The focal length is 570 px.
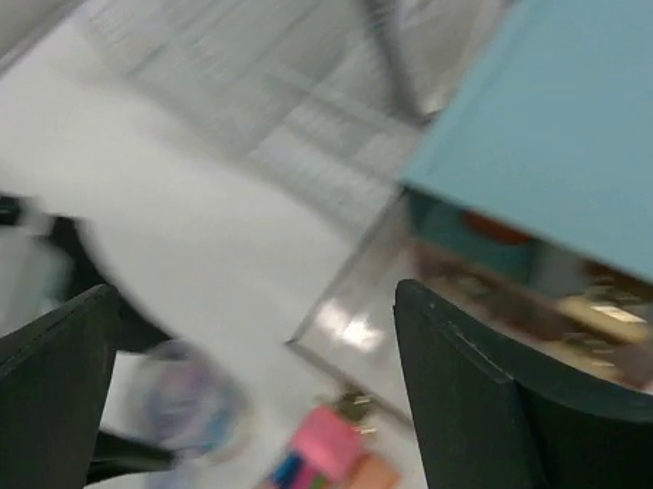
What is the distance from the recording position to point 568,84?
33.1cm

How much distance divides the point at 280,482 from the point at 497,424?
30.9 centimetres

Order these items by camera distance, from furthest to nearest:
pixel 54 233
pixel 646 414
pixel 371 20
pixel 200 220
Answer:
pixel 200 220
pixel 371 20
pixel 54 233
pixel 646 414

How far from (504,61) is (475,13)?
0.14 meters

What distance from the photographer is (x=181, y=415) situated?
1.003 feet

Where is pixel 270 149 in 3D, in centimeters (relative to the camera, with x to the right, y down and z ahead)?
(-5.5, -9.2, 54.9)

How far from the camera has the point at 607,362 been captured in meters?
0.36

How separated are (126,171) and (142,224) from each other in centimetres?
7.6

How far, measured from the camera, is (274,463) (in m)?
0.41

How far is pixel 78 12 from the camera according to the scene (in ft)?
2.46

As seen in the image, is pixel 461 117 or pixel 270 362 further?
pixel 270 362

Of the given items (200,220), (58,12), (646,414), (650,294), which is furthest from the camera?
(58,12)

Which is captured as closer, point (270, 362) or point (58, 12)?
point (270, 362)

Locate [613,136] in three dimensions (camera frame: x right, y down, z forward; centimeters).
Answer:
(14.9, -5.7, 30.9)

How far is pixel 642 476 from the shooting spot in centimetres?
5.4

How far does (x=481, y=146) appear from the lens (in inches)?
12.73

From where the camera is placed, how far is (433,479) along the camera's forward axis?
119 millimetres

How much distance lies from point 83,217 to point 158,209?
85 mm

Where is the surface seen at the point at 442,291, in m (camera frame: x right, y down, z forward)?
(0.084, 0.034, 0.428)

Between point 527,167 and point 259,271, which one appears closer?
point 527,167

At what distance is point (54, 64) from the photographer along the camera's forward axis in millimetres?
700

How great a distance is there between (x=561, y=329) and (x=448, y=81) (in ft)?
0.75

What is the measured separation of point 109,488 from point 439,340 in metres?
0.40
